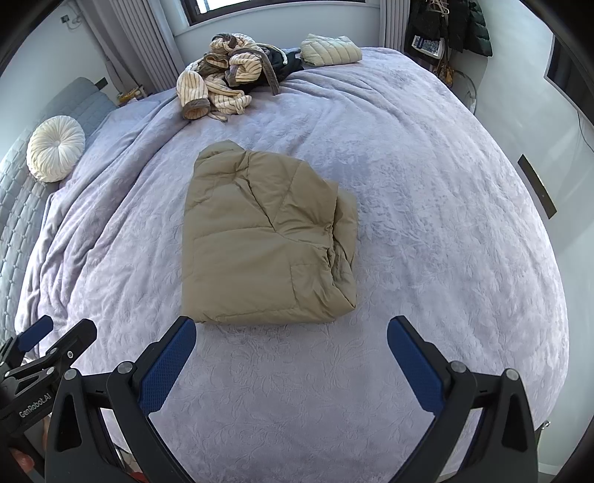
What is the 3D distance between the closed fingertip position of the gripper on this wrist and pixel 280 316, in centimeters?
15.9

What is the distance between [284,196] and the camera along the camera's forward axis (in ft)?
1.118

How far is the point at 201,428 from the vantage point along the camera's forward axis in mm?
287

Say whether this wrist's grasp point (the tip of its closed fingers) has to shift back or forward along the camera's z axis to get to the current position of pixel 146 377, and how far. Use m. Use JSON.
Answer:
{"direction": "back", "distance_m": 0.067}

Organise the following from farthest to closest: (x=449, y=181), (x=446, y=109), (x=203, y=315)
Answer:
(x=446, y=109) → (x=449, y=181) → (x=203, y=315)

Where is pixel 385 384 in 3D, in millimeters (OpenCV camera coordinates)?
(146, 205, 293)

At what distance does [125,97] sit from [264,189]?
191.2cm

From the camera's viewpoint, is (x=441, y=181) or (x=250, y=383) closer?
(x=250, y=383)

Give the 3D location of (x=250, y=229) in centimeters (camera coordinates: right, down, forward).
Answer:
(-6.1, -3.4, 32.5)

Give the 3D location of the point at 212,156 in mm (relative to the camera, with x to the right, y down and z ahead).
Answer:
(-153, -185, 390)

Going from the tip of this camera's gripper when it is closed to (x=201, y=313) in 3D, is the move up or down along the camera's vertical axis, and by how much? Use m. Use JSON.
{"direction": "down", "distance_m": 0.048}

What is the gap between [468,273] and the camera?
34.5cm

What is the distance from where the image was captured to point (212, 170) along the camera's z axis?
37.4 cm

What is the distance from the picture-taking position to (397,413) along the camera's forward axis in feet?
0.865

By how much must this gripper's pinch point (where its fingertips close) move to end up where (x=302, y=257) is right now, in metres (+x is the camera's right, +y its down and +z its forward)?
(0.013, -0.031, 0.177)

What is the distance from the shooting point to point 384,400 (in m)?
0.280

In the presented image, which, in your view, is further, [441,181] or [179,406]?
[441,181]

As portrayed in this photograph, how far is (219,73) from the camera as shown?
69.4cm

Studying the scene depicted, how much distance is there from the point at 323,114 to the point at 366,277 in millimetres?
506

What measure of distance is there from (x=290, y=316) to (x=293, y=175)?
0.211 m

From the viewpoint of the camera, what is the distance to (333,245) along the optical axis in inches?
14.10

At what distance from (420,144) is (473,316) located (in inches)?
17.90

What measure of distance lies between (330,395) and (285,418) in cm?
8.1

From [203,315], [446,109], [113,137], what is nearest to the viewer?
[203,315]

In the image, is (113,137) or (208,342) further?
(113,137)

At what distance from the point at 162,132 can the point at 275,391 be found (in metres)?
0.849

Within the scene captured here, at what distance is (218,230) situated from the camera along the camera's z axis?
0.330 metres
